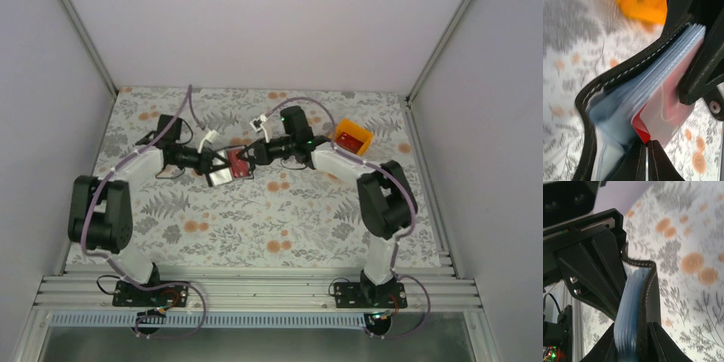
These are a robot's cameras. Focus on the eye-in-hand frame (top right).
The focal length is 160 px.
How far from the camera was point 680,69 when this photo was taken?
0.256ft

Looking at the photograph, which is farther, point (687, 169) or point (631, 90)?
point (687, 169)

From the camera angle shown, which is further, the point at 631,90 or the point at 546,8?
the point at 546,8

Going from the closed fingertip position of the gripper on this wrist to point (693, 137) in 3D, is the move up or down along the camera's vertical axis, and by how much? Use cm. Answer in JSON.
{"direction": "down", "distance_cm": 6.5}

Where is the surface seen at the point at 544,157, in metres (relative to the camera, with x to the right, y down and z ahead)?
(-0.096, 0.073, 0.183)

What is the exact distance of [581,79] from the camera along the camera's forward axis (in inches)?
9.75

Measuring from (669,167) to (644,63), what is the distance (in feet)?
0.138

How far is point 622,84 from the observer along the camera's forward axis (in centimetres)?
6.7

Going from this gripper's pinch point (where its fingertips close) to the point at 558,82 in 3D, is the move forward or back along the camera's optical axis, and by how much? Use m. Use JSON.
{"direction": "forward", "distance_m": 0.132}

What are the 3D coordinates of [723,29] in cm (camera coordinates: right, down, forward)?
(4.4, -3.0, 7.6)

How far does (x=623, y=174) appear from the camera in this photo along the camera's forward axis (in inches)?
2.27

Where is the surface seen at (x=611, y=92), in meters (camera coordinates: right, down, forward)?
(-0.008, 0.001, 0.066)

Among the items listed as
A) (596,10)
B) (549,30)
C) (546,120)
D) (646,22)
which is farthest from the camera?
(646,22)

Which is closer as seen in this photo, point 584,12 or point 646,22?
point 584,12

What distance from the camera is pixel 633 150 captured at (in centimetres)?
7.7

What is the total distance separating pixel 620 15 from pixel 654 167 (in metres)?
0.363

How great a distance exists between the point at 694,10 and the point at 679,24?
0.098ft

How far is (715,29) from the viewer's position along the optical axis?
78 mm

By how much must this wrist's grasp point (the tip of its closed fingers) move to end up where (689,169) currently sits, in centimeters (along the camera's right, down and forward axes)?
(9.4, 11.1, 19.6)

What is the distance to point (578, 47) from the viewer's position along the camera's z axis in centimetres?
26.8

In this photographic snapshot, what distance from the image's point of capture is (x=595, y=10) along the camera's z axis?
1.068 ft

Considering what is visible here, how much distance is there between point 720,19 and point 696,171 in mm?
300

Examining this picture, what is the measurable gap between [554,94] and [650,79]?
0.186 metres

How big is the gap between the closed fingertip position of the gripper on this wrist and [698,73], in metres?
0.052

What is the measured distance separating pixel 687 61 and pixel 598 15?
0.971 ft

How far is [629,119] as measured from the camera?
0.068m

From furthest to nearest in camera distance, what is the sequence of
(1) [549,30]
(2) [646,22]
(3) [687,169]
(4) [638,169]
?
(2) [646,22], (3) [687,169], (1) [549,30], (4) [638,169]
